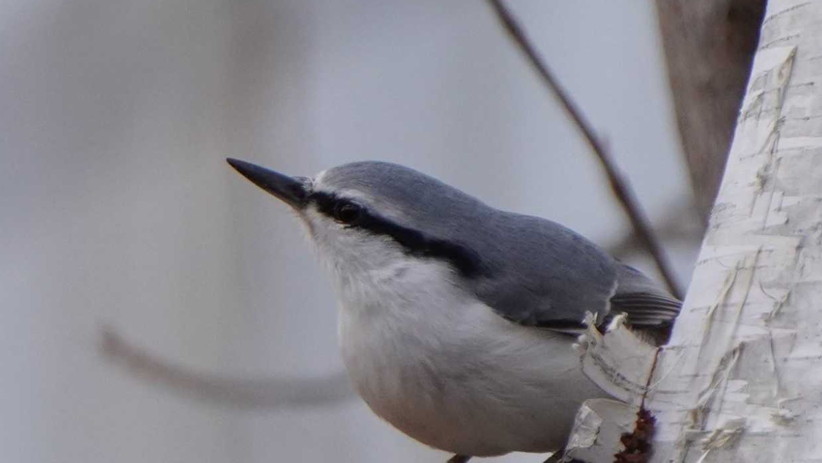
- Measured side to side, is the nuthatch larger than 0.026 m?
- Yes
